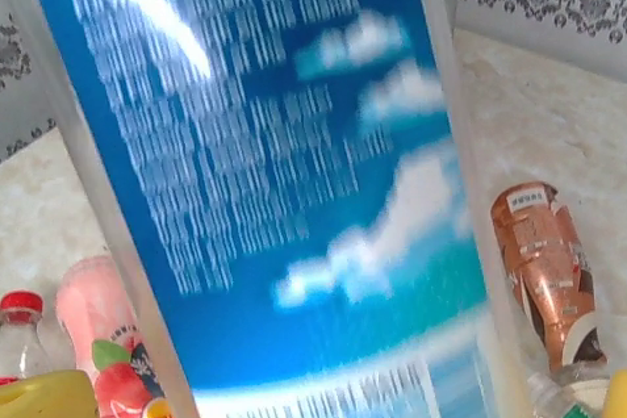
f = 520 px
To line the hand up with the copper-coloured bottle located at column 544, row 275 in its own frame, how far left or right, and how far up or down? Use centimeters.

right by 14 cm and down by 13 cm

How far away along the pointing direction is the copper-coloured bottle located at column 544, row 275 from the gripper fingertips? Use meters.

about 0.23 m

